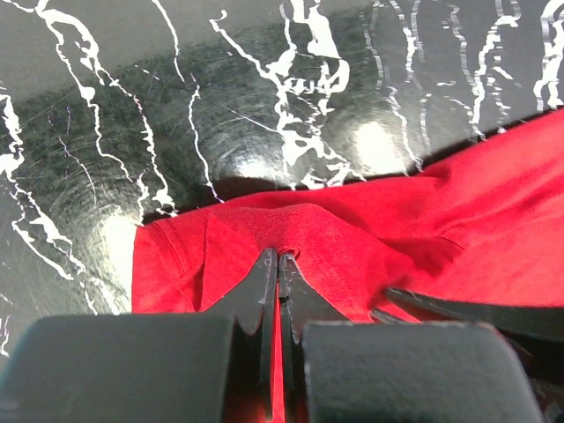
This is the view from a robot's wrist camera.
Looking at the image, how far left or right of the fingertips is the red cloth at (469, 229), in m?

right 0.146m

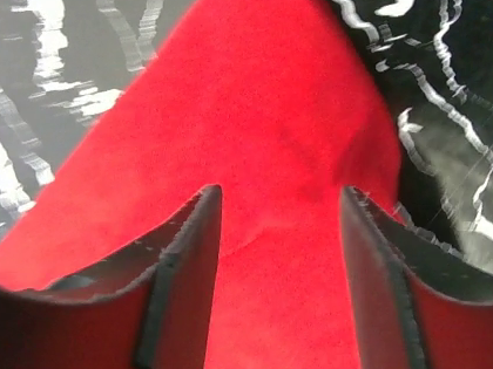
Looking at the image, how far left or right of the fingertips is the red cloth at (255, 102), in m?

left 0.011m

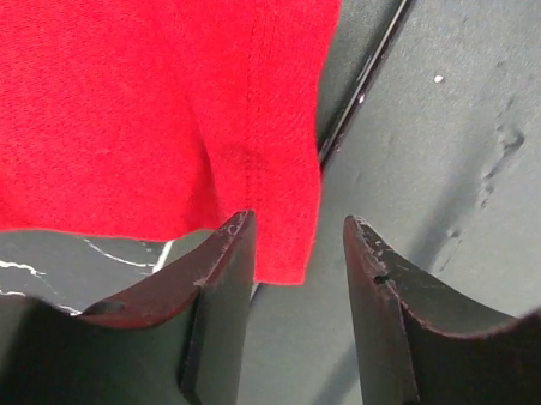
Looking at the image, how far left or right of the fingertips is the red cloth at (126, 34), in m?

left 0.064m

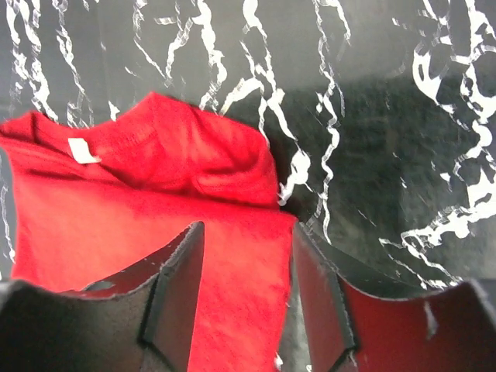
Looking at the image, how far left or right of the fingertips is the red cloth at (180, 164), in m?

left 0.051m

